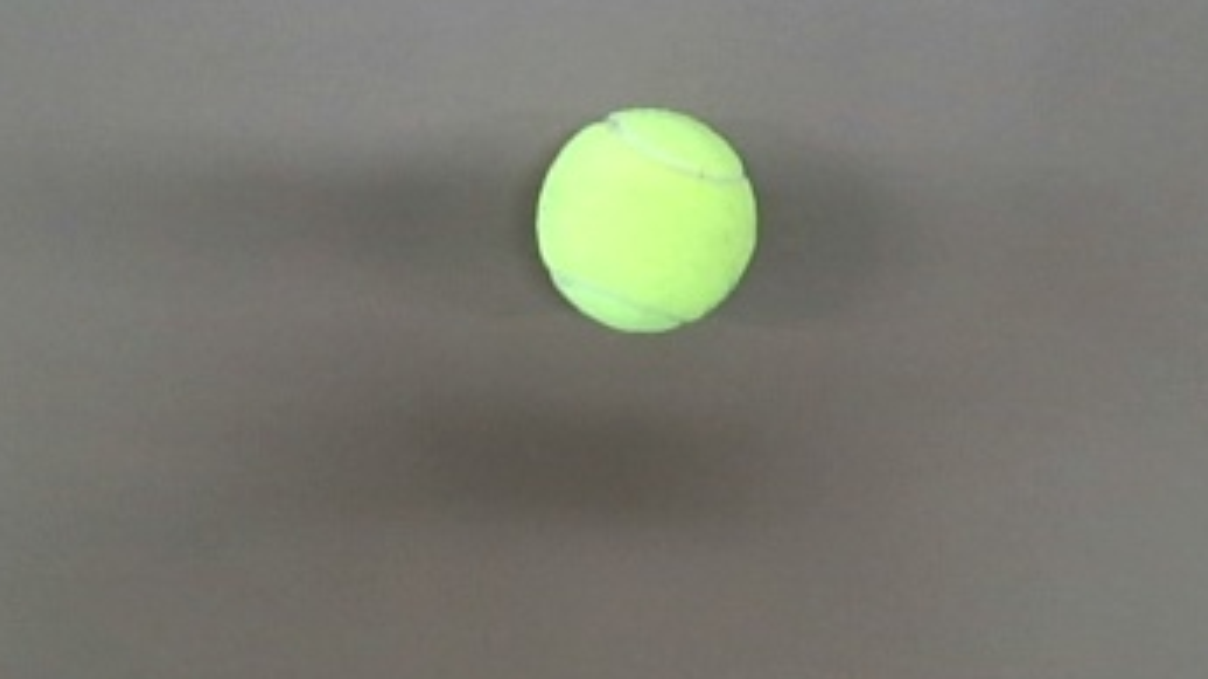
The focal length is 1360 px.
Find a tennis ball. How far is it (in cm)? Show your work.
Location: (646, 222)
Edge pixels: (646, 110), (646, 330)
Size in the image = 330 − 110 = 220 px
True size ≈ 6.5 cm
Depth = focal length × true size ÷ size in the image = 1360 × 6.5 ÷ 220 = 40.2 cm
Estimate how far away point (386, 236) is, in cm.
44.0
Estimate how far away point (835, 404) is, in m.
0.45
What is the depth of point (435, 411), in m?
0.45
